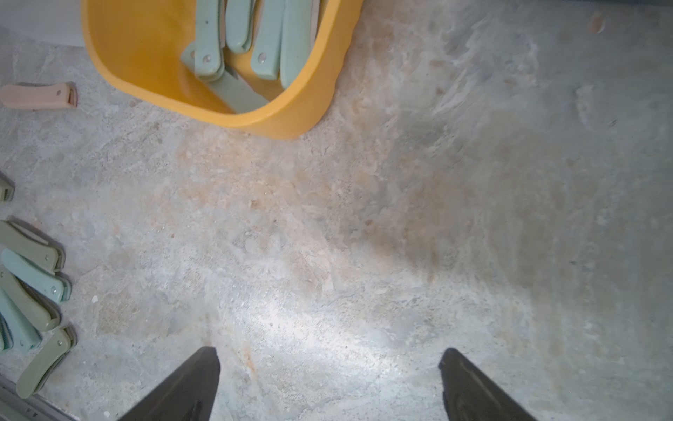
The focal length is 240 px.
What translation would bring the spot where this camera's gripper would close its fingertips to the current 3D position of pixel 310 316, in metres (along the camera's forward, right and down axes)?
(0.094, -0.014, 0.020)

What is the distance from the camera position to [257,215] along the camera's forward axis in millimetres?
199

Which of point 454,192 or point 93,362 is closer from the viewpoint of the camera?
point 454,192

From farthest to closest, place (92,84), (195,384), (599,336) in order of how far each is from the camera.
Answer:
(92,84) > (599,336) > (195,384)

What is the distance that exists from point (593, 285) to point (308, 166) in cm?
19.7

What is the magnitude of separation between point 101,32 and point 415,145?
0.713 ft

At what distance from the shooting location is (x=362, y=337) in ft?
0.586

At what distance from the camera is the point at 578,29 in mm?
142

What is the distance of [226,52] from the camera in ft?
0.624

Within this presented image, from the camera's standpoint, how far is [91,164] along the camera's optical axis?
24.6 cm

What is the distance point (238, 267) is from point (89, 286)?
0.603ft

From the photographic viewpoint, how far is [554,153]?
5.76 inches

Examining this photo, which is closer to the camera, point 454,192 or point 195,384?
point 195,384

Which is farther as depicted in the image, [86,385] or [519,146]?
[86,385]

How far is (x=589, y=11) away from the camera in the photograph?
0.140m

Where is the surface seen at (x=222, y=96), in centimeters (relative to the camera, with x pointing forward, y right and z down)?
(18.7, -8.3, -9.2)

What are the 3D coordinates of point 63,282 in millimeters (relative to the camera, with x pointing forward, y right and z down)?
(253, -283, 60)

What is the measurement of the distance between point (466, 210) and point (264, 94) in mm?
170

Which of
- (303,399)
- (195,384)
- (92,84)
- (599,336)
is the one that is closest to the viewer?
(195,384)

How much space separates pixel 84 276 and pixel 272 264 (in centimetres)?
22.2

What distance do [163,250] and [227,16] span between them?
19.5 centimetres

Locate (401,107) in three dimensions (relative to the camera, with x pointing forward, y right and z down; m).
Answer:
(0.168, 0.053, -0.076)

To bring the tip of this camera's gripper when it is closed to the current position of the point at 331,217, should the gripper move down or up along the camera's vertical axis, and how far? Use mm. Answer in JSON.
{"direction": "up", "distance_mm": 53}

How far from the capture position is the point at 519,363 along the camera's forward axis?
0.153 meters

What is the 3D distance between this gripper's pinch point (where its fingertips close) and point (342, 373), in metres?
0.106

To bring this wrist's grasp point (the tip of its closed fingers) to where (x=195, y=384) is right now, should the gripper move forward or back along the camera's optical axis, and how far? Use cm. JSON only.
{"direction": "back", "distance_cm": 1.7}

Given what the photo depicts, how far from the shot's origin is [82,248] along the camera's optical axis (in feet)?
0.826
